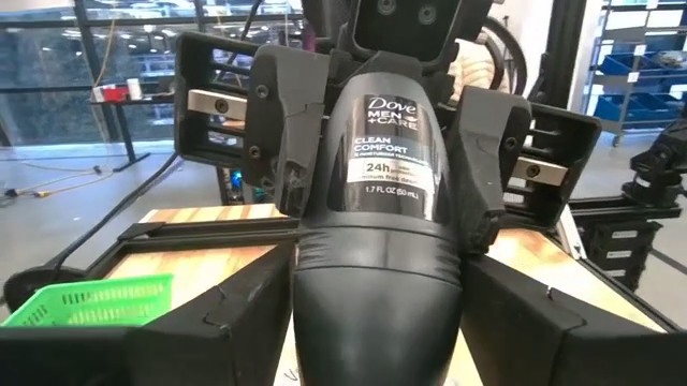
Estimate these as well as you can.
In this image, is the white label located at (368, 169) less than 20 millimeters from the tips of the fingers?
=> No.
